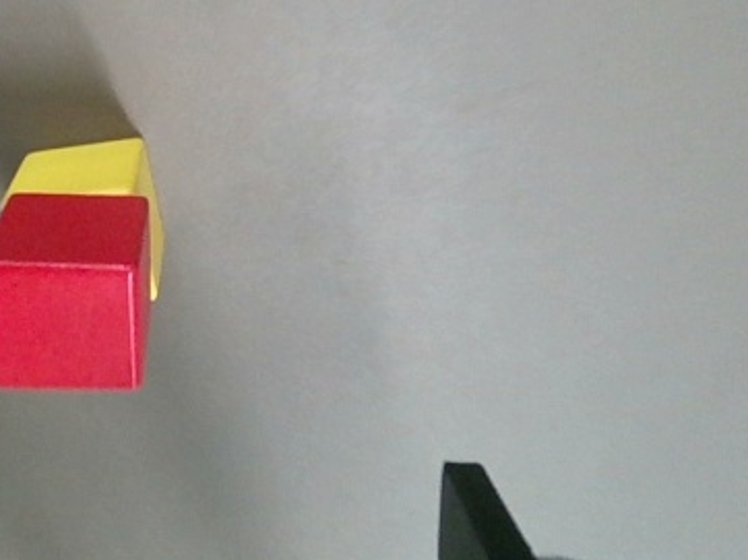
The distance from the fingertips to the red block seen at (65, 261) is 106 millimeters.
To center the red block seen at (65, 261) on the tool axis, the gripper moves 49 millimeters left and 38 millimeters up.
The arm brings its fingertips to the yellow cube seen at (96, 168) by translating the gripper 50 millimeters left, 64 millimeters up and 145 millimeters forward.
